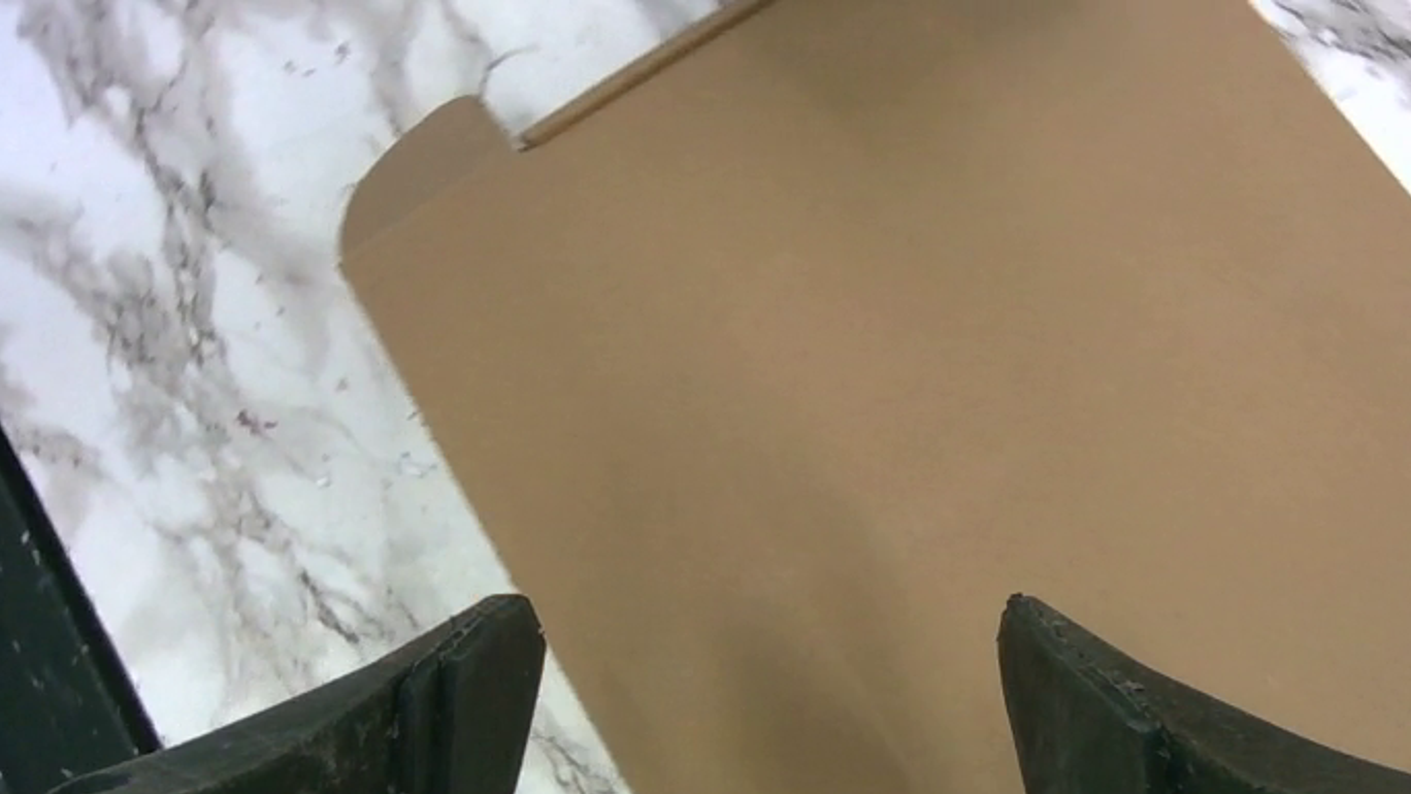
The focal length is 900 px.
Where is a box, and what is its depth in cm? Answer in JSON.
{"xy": [954, 308], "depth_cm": 22.4}
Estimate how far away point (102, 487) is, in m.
0.300
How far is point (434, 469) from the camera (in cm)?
29.2
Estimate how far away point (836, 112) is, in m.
0.234
